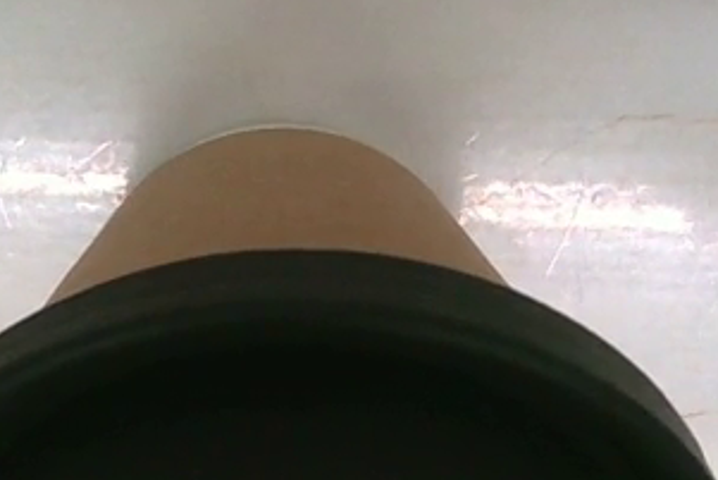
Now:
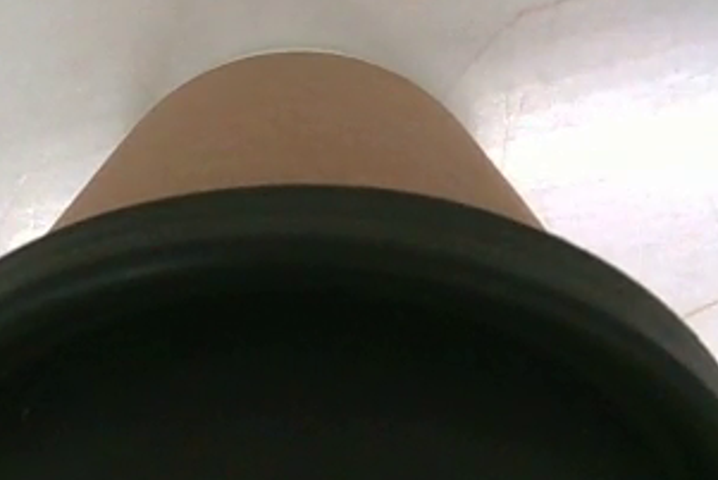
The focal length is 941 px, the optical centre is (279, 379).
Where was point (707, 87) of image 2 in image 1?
out of view
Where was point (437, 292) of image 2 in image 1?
moved
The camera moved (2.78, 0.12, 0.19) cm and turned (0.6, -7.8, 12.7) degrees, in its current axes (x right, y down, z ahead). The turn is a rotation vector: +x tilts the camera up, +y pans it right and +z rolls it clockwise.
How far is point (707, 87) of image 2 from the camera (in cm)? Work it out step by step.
Same point in image 1: out of view, so can't triangulate
Estimated depth ≈ 14.8 cm
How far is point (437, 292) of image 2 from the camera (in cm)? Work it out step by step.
Same point in image 1: it moved, so can't triangulate
Estimated depth ≈ 7.2 cm
